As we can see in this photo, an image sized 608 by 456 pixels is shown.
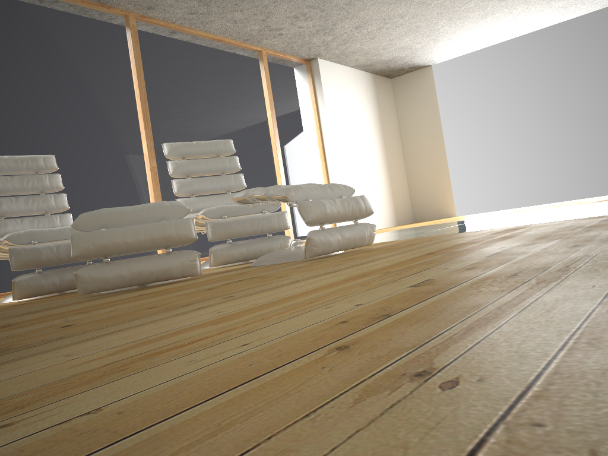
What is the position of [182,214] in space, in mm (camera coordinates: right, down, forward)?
(-608, 9, 2636)

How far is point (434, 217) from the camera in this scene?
854cm

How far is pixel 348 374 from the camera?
547 mm

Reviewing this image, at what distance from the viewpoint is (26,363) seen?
0.91 metres

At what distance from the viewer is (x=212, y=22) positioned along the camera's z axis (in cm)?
552

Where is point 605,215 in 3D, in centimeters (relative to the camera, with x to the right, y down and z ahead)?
(149, 2, 261)

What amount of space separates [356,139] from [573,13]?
3294mm

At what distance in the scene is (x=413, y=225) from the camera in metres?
6.99

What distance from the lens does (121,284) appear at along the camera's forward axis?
95.5 inches

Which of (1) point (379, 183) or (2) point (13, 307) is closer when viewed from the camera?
(2) point (13, 307)

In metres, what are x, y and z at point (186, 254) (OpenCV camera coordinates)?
(-0.57, 0.20, 2.53)

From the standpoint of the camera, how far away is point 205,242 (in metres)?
5.34

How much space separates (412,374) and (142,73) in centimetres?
501

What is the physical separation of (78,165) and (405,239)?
9.14 ft

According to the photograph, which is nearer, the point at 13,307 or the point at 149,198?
the point at 13,307

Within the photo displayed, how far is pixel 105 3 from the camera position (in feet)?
15.6

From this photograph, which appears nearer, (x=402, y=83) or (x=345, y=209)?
(x=345, y=209)

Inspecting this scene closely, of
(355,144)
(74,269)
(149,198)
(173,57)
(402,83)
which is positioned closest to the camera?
(74,269)

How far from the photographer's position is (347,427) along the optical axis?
1.33 ft

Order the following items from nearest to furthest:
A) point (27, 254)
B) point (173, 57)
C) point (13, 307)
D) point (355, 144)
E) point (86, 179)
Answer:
point (13, 307) → point (27, 254) → point (86, 179) → point (173, 57) → point (355, 144)

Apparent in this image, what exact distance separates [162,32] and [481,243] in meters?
4.32

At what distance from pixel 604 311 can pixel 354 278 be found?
853mm

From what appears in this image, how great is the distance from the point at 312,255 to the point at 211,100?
356cm
